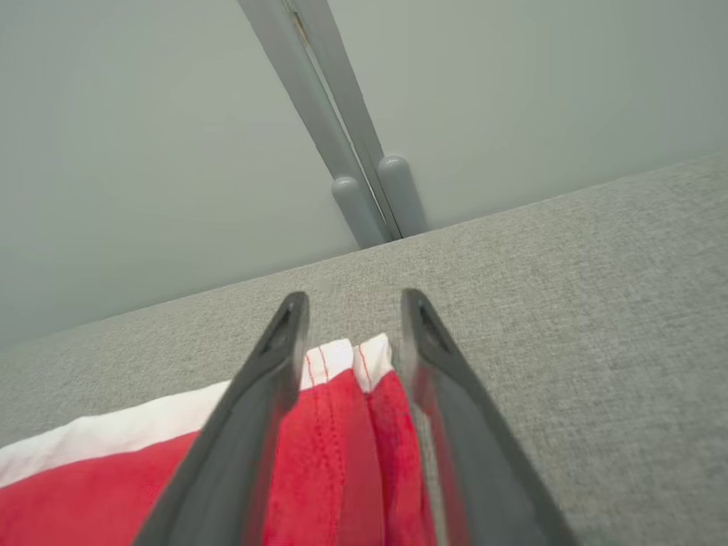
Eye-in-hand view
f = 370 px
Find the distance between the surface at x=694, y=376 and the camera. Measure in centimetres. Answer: It's 12 cm away.
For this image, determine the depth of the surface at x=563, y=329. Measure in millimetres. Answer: About 150 mm.
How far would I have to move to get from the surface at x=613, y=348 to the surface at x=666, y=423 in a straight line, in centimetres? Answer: Best guess: 3 cm.
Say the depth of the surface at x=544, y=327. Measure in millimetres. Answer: Maybe 153 mm.
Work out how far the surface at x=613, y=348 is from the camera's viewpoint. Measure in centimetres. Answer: Close to 14 cm.
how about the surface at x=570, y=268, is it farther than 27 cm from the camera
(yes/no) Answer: No
